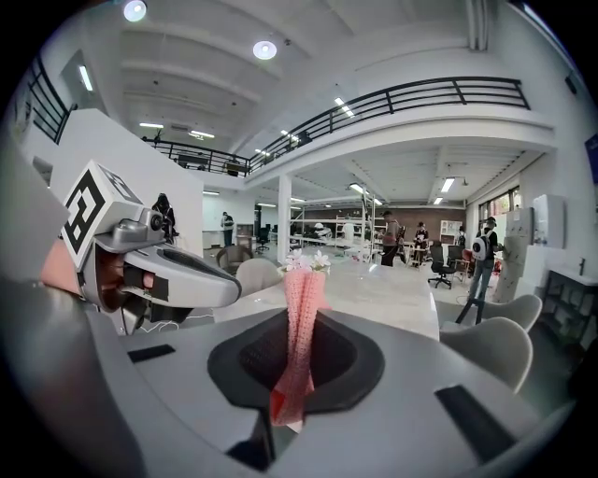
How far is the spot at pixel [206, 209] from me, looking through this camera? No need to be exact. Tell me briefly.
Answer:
The depth of the spot at pixel [206, 209] is 4.2 m.
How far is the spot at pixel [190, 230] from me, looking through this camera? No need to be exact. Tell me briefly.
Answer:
The depth of the spot at pixel [190, 230] is 2.7 m.
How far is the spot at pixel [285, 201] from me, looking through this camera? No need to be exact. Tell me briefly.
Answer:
The depth of the spot at pixel [285, 201] is 3.5 m.
